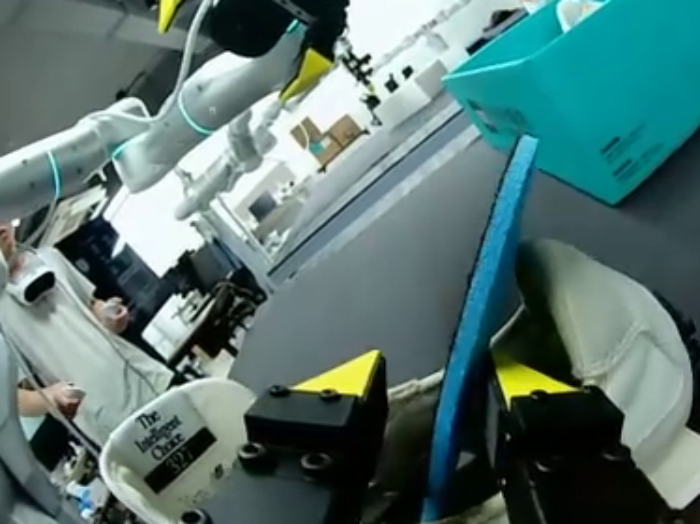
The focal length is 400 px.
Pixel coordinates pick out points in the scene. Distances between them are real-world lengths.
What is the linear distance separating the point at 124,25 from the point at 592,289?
3769 mm

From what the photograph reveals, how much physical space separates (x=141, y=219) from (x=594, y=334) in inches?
234.71

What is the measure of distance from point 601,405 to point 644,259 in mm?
188

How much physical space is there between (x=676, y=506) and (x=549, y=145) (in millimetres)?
306

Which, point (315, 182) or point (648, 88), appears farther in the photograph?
point (315, 182)

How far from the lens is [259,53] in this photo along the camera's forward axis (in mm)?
307

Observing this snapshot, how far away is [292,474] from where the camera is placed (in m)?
0.07

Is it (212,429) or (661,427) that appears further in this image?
(212,429)

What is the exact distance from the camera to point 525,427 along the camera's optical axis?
7.2 centimetres

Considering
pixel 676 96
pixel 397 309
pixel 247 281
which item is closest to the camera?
pixel 676 96

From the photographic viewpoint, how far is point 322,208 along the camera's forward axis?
4.827 feet

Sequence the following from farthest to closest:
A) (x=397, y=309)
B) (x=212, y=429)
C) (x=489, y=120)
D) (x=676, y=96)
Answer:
(x=489, y=120) > (x=397, y=309) > (x=676, y=96) > (x=212, y=429)

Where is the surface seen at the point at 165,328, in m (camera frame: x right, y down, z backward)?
(-2.648, 0.989, -5.125)

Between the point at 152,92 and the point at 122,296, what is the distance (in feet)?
11.00

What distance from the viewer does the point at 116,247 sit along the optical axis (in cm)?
259.3

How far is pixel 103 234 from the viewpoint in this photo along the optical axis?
2.53 metres

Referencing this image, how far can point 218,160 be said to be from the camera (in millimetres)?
1804

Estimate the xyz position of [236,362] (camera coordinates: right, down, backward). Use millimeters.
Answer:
(-244, 212, -791)

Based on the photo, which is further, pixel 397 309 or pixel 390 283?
pixel 390 283

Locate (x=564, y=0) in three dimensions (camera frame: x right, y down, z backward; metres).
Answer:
(0.299, -0.382, -0.418)

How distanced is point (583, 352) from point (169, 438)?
145 millimetres

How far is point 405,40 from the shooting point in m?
3.44

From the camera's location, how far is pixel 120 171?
638 millimetres
